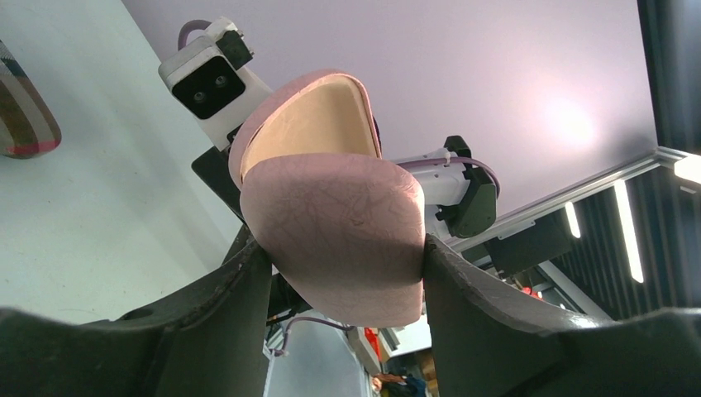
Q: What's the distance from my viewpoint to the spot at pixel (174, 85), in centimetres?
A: 22.3 centimetres
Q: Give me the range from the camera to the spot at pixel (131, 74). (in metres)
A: 0.556 metres
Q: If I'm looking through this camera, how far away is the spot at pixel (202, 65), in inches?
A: 8.9 inches
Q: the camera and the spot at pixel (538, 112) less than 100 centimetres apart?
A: yes
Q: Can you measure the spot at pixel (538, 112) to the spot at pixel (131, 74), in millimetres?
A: 814 millimetres
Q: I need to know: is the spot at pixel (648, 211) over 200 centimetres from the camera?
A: yes
